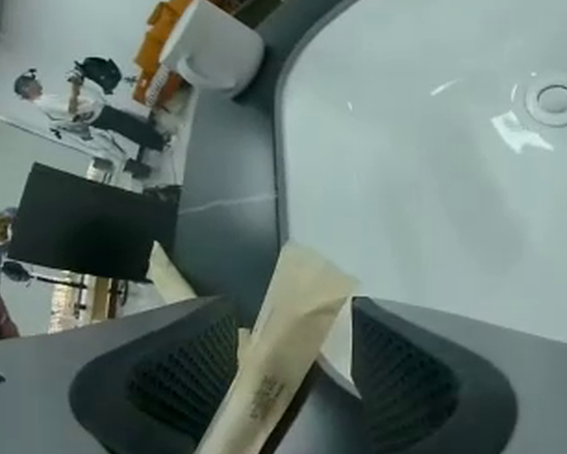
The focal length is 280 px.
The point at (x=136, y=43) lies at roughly 2799 millimeters from the camera.
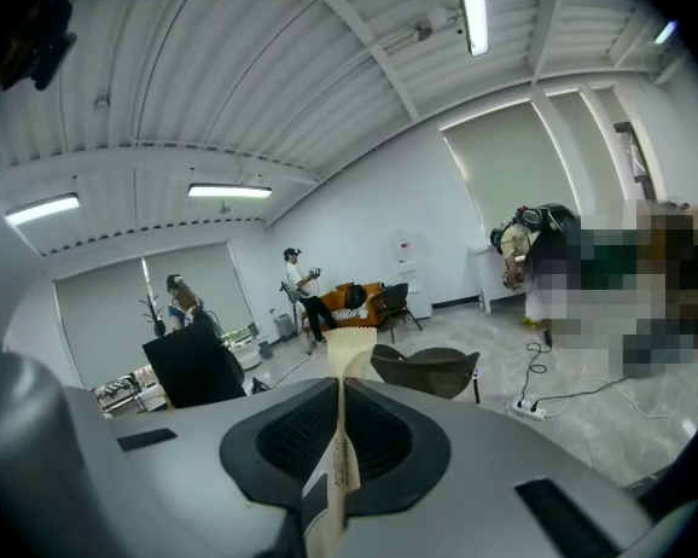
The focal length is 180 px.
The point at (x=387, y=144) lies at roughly 2485 millimeters from the camera.
